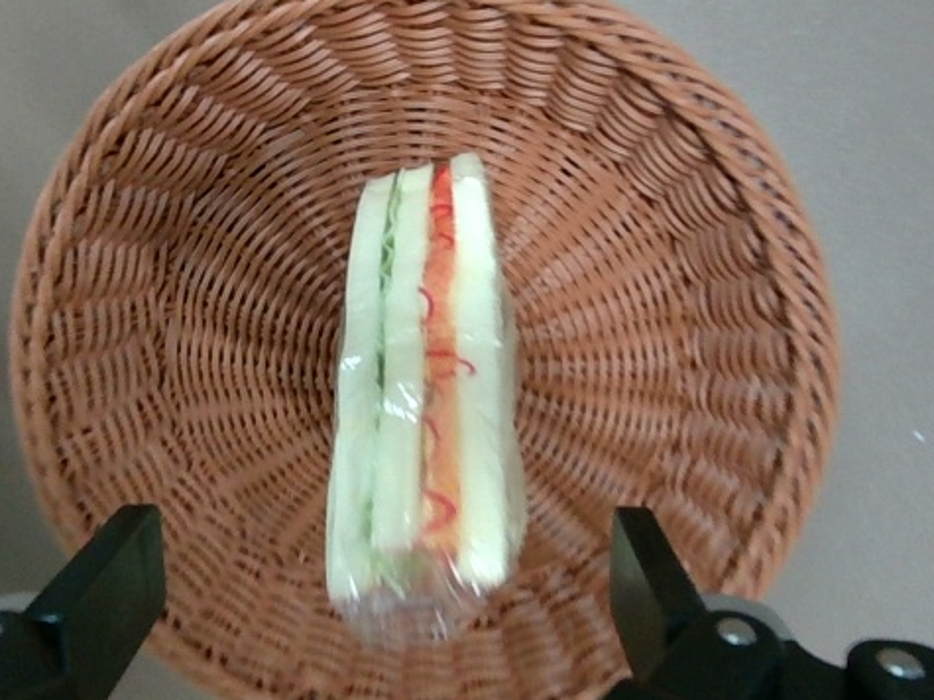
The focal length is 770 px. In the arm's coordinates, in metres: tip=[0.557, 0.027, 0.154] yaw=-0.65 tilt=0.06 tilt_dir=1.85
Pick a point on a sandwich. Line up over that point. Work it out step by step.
Sandwich: at (419, 404)
Spot straight below the gripper: (414, 435)
Gap right in the picture ≈ 0.002 m
Gap up in the picture ≈ 0.006 m
Picture right, in the arm's axes = (cos(yaw), sin(yaw)) = (cos(-0.65), sin(-0.65)) = (0.796, -0.605)
Picture up, in the arm's axes = (-sin(yaw), cos(yaw)) = (0.605, 0.796)
Move = gap right × picture right + gap up × picture up = 0.002 × (0.796, -0.605) + 0.006 × (0.605, 0.796) = (0.005, 0.004) m
New position = tip + move = (0.557, 0.027) + (0.005, 0.004) = (0.562, 0.031) m
Length of the move = √(0.005² + 0.004²) = 0.006 m
Already lined up (within 0.02 m)? 0.006 < 0.02, so yes
